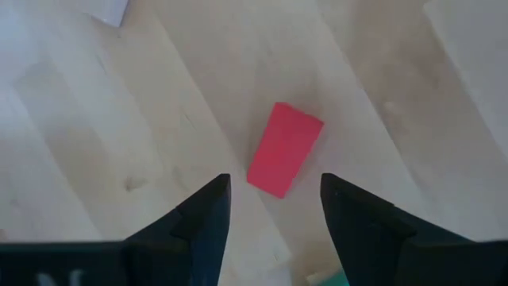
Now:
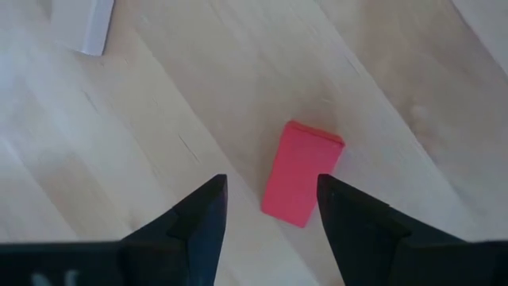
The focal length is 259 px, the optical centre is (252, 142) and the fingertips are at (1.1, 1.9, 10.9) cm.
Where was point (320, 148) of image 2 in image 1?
[303, 128]
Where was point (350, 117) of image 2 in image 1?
[332, 105]
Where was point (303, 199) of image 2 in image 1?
[284, 173]
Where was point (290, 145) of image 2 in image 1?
[278, 124]
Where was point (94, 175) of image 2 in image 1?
[99, 140]
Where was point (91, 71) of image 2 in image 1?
[108, 39]
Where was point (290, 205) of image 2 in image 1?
[272, 177]
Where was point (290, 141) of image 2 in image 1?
[279, 120]
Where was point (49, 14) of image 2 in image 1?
out of view
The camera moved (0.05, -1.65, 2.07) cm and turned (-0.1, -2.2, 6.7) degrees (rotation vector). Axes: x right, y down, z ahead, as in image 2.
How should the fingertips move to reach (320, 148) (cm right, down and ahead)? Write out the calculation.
In image 1: (303, 128)
Lens distortion: small
Corrected for the turn = (303, 128) rotated by (0.1, 2.2, -6.7) degrees = (311, 121)
Shift in y = 121 - 148 = -27 px
Pixels from centre = 121 - 142 = -21 px
Depth = (focal length * move down - pixels from centre * move ahead) / shift = (259 * (-1.65) - (-21) * 2.07) / (-27) = (-427.35 - (-43.47)) / (-27) = -383.88 / (-27) = 14.2 cm
Right of the camera = (x - centre x) * depth / focal length = (320 - 252) * 14.2 / 259 = 3.7 cm
Down from the camera = (y - centre y) * depth / focal length = (148 - 142) * 14.2 / 259 = 0.3 cm
Offset = (right, down, depth) - fingertips = (3.7, 0.3, 14.2) - (1.1, 1.9, 10.9) = (2.6, -1.6, 3.3) cm
Would closing now pinch that exact spot? no
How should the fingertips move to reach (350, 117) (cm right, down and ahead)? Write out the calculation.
In image 1: (332, 105)
Lens distortion: small
Corrected for the turn = (332, 105) rotated by (0.1, 2.2, -6.7) degrees = (338, 94)
Shift in y = 94 - 117 = -23 px
Pixels from centre = 94 - 142 = -48 px
Depth = (focal length * move down - pixels from centre * move ahead) / shift = (259 * (-1.65) - (-48) * 2.07) / (-23) = (-427.35 - (-99.36)) / (-23) = -327.99 / (-23) = 14.3 cm
Right of the camera = (x - centre x) * depth / focal length = (350 - 252) * 14.3 / 259 = 5.4 cm
Down from the camera = (y - centre y) * depth / focal length = (117 - 142) * 14.3 / 259 = -1.4 cm
Offset = (right, down, depth) - fingertips = (5.4, -1.4, 14.3) - (1.1, 1.9, 10.9) = (4.3, -3.3, 3.4) cm
Would closing now pinch that exact spot? no
